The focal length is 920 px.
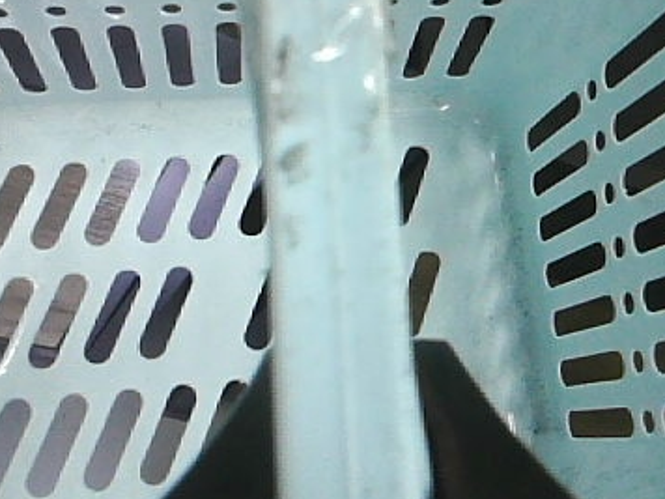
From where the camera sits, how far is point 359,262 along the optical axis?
8.4 cm

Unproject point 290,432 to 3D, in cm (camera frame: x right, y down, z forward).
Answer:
(-0.4, 1.5, 8.0)

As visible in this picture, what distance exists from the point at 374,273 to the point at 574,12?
0.662ft

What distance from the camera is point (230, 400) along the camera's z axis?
13.31 inches

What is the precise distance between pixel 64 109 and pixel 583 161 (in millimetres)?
181

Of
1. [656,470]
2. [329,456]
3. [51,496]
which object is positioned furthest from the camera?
[51,496]

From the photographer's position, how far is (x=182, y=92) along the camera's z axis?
0.330 meters

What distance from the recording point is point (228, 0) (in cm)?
27.2

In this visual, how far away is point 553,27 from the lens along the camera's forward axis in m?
0.273

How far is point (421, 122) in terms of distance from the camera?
0.348 meters

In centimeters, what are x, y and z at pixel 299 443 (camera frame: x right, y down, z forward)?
(-0.3, 1.6, 8.0)

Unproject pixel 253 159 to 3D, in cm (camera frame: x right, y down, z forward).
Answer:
(-3.0, -3.3, 34.2)

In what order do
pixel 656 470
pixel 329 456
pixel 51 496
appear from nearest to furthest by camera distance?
pixel 329 456
pixel 656 470
pixel 51 496

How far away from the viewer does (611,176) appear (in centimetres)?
27.1

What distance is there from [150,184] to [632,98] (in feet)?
0.550

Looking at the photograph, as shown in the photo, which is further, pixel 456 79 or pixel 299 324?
pixel 456 79

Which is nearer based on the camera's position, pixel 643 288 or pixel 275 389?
pixel 275 389

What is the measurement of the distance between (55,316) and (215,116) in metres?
0.089

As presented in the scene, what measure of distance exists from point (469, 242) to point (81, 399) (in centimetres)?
14.5

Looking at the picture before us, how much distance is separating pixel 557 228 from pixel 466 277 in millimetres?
40

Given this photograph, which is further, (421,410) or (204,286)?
(204,286)

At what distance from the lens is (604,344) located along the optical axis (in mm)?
284

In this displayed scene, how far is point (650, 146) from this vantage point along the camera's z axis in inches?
10.23
